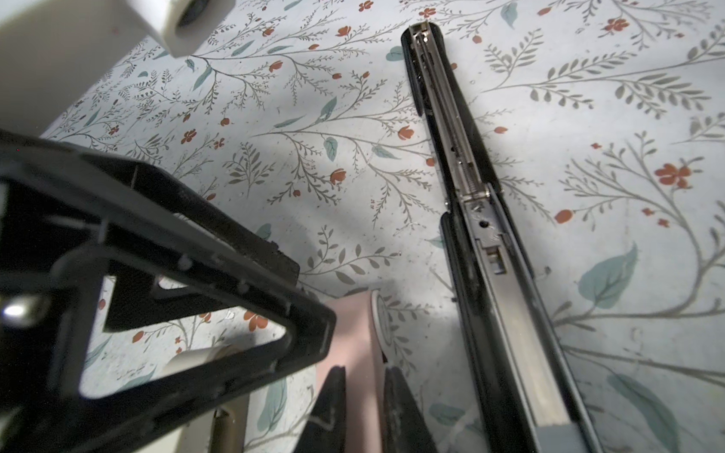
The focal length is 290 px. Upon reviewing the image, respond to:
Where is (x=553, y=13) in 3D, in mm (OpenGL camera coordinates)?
(139, 145, -204)

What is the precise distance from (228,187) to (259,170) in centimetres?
2.7

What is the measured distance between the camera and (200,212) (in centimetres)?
12.5

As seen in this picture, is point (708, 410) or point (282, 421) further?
point (282, 421)

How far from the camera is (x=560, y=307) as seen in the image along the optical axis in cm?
12.3

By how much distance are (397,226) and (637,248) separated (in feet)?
0.353

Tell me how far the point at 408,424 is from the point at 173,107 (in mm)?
361

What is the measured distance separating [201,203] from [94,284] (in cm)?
6.9

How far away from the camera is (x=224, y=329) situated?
0.548 ft

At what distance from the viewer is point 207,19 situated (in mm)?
96

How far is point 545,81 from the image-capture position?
17.9 cm

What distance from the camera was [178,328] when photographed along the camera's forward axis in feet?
0.581

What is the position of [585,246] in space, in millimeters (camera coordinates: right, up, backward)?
(101, -8, -130)

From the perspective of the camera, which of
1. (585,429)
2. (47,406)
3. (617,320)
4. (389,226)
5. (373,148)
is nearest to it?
(47,406)

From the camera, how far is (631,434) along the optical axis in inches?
3.93

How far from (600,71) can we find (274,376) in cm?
22.8

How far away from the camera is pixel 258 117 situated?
25.4 cm

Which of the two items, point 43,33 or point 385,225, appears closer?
point 43,33

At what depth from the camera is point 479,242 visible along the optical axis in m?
0.118

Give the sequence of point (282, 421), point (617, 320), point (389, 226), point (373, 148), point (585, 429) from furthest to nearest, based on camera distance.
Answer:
1. point (373, 148)
2. point (389, 226)
3. point (282, 421)
4. point (617, 320)
5. point (585, 429)

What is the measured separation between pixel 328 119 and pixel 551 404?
206 millimetres

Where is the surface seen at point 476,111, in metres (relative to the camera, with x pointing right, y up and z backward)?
(0.074, 0.070, -0.185)

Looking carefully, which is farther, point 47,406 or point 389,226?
point 389,226
